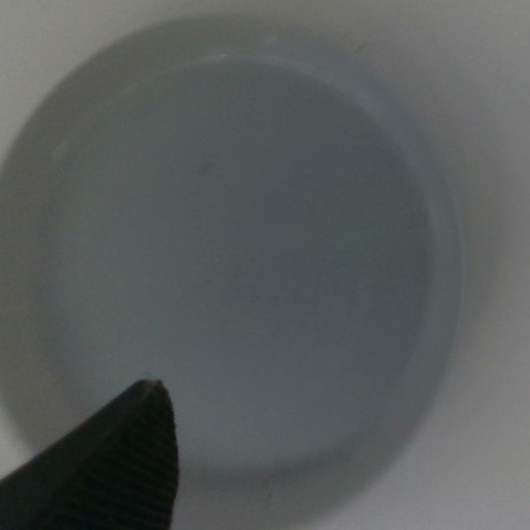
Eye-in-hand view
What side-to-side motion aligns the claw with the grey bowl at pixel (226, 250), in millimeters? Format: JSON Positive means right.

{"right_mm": -53}

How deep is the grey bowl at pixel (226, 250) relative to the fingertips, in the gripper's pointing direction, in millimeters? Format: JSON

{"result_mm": 155}

